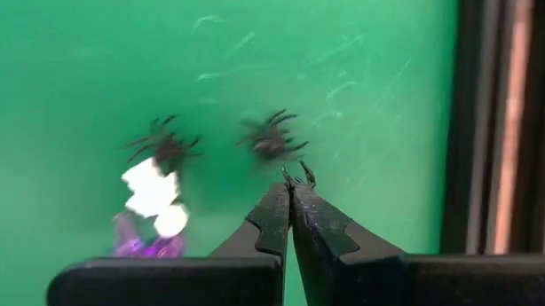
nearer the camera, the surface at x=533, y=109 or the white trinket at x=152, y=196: white trinket at x=152, y=196
